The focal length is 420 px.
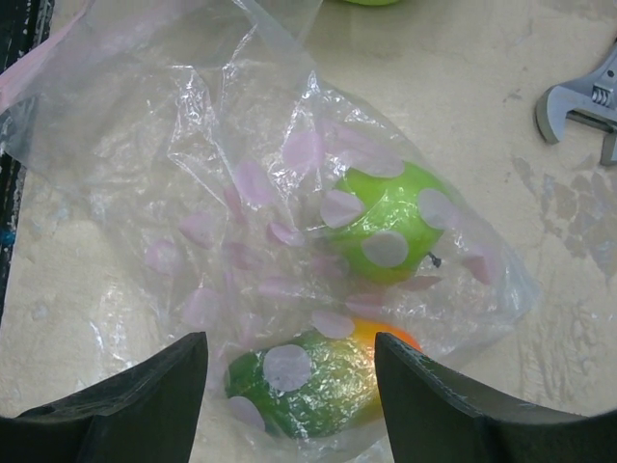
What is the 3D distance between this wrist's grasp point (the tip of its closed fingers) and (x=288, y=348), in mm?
93

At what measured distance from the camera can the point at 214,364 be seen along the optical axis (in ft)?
0.867

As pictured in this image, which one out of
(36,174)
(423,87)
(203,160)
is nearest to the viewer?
(203,160)

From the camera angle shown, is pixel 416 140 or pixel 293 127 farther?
pixel 416 140

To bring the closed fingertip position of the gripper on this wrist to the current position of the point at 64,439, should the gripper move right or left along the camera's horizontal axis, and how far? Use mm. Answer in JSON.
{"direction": "left", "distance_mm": 26}

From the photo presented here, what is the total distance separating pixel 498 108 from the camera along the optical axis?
342 millimetres

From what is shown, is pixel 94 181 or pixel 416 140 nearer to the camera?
pixel 94 181

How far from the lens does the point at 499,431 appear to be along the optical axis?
60 millimetres

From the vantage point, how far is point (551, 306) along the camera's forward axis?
12.32 inches

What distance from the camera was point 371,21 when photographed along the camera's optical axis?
0.346 meters

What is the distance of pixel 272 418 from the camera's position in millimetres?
223

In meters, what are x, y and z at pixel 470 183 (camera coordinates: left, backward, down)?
(-0.125, -0.326, -0.037)

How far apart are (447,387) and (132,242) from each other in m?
0.249

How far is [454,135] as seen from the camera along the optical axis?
0.333m

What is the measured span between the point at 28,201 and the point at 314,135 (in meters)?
0.206

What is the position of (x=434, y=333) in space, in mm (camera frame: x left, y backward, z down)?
(-89, -297, 72)

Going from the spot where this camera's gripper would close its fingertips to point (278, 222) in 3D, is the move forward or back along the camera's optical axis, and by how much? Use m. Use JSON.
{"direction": "forward", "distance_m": 0.084}

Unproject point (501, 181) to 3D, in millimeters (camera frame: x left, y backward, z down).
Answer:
(-150, -329, -39)

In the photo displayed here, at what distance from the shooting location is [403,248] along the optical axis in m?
0.229

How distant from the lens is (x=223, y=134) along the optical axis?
0.224m

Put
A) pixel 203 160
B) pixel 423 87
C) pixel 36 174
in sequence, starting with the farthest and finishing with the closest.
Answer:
1. pixel 423 87
2. pixel 36 174
3. pixel 203 160

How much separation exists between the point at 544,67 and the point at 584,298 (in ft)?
0.633

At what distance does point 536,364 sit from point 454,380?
25.2cm

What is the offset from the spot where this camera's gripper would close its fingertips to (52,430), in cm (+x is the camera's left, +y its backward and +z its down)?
(2.6, 9.4, -1.2)

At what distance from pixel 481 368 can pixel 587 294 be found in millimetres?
103

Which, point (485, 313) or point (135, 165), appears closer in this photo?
point (485, 313)

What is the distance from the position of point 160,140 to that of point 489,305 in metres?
0.248
